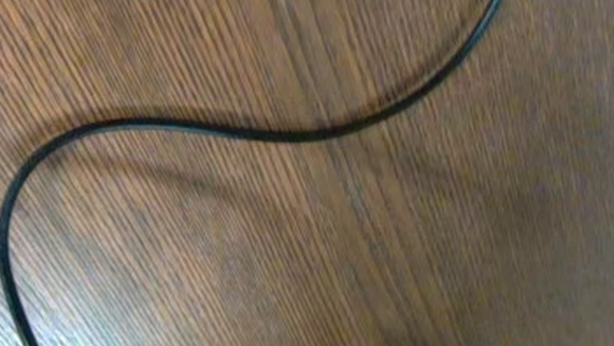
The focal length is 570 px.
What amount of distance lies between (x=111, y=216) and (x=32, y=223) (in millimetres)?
25

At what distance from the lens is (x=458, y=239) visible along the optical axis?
235mm

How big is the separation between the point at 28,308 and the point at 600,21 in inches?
8.81

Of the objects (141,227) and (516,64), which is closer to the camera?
(141,227)

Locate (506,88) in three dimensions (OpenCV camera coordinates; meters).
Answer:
(0.070, -0.030, 0.217)

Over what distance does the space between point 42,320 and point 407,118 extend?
14.4cm

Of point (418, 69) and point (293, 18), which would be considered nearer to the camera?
point (293, 18)

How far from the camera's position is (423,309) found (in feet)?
0.795

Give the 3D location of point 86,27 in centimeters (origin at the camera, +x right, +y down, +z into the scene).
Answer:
(-6.3, -4.2, 15.5)

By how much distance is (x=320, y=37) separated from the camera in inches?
7.21

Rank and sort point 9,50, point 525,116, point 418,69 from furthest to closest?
point 525,116 → point 418,69 → point 9,50

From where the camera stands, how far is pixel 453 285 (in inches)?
9.58

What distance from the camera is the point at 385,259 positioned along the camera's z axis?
0.225 meters

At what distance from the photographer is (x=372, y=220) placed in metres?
0.216

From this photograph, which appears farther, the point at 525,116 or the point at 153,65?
the point at 525,116

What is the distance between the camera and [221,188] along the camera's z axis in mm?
189

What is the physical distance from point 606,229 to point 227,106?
0.179 meters

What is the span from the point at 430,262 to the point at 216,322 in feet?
0.289

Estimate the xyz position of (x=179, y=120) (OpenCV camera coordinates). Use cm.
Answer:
(-4.0, -1.6, 17.5)

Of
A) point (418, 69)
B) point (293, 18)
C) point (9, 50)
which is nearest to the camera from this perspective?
point (9, 50)

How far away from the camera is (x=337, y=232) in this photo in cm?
21.3

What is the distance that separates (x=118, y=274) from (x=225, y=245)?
0.038 metres

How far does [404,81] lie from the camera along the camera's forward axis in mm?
201
